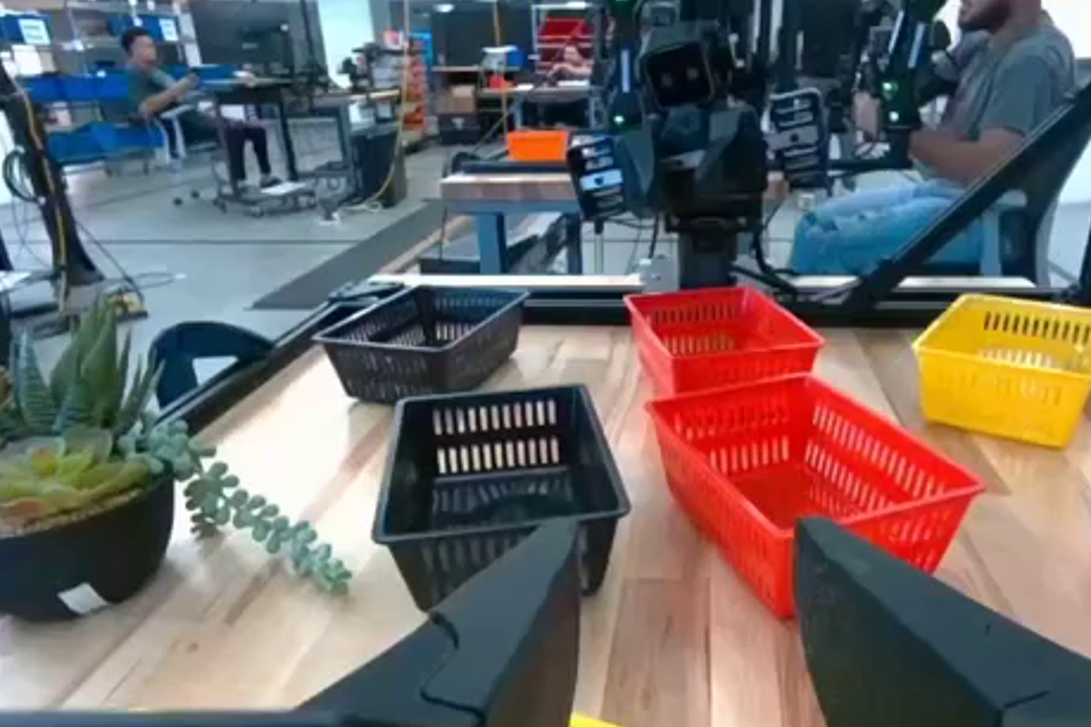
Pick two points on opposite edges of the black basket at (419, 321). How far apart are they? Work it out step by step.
Physical size ≈ 15.6 cm
Edge pixels: (329, 357), (519, 326)
Apparent size = √((519 − 329)² + (357 − 326)²) = 193 px
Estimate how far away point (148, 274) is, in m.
3.32
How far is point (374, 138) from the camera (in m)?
3.86
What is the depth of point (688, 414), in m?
0.45
